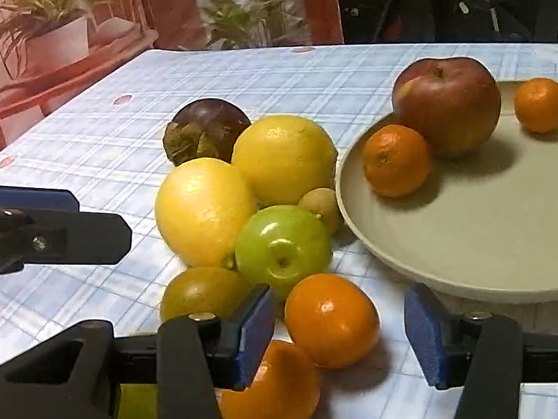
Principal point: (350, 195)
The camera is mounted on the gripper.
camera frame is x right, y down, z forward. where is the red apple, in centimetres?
(6.2, -4.2, 26.8)
